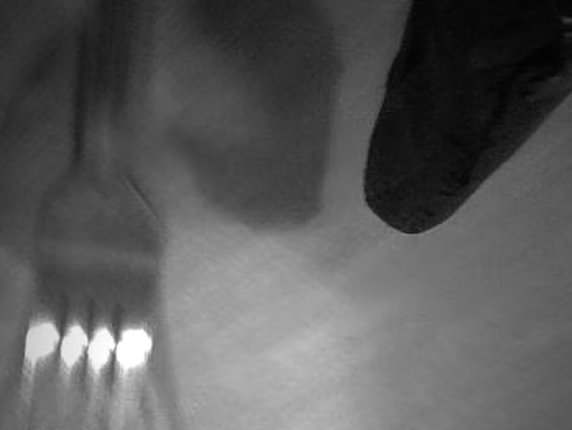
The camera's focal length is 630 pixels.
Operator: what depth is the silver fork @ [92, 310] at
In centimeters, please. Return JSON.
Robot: {"result_cm": 12.9}
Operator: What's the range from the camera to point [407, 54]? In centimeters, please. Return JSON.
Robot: {"result_cm": 8.4}
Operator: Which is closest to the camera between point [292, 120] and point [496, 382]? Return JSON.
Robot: {"result": "point [292, 120]"}
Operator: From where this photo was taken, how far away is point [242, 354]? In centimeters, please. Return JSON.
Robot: {"result_cm": 13.9}
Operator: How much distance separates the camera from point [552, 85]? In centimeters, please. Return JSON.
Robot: {"result_cm": 6.8}
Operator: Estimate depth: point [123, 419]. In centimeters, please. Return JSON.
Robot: {"result_cm": 14.3}
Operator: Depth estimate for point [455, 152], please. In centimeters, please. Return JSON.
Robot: {"result_cm": 7.6}
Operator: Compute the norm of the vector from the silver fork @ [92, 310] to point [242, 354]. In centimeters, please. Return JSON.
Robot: {"result_cm": 3.4}
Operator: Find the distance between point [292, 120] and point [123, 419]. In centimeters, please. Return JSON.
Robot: {"result_cm": 8.0}
